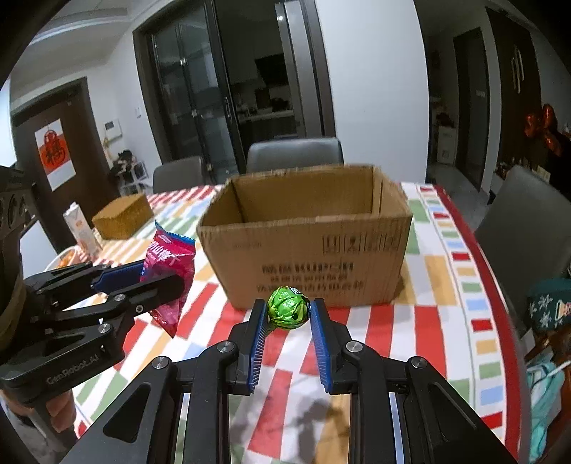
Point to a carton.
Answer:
(80, 228)

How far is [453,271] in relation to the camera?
29.6cm

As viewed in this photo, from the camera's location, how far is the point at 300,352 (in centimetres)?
25.2

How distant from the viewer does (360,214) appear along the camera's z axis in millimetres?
353

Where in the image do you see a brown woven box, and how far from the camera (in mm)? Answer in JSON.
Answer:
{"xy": [123, 216], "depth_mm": 553}

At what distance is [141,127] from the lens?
151.0cm

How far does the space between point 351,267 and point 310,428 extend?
0.612ft

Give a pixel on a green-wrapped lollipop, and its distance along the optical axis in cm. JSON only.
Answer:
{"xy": [287, 306], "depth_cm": 11.4}

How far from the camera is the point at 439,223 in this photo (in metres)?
0.40

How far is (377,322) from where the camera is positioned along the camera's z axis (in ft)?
0.87

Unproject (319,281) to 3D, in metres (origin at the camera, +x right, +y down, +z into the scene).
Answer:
(0.037, 0.041, 0.256)

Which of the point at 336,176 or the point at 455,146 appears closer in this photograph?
the point at 336,176

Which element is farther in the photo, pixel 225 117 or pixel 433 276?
pixel 225 117

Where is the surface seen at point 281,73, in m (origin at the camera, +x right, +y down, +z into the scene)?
(-0.113, -2.678, 2.642)

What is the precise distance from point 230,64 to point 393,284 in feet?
13.14

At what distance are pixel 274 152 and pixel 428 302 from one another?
2.344 feet

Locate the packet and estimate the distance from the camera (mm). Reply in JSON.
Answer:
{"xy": [171, 264], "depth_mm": 130}

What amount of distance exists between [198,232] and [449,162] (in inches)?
144.28

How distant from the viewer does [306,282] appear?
258 mm

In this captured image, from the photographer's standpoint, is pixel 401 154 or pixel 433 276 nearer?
pixel 433 276

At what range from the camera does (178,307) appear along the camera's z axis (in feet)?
0.45
